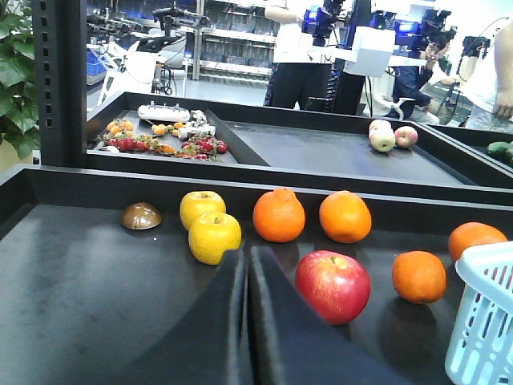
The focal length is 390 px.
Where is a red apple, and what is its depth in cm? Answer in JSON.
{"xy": [406, 136], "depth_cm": 143.7}
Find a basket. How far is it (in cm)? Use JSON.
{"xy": [479, 352], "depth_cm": 41.8}
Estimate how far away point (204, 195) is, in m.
0.701
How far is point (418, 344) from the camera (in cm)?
51.6
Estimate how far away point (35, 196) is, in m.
0.720
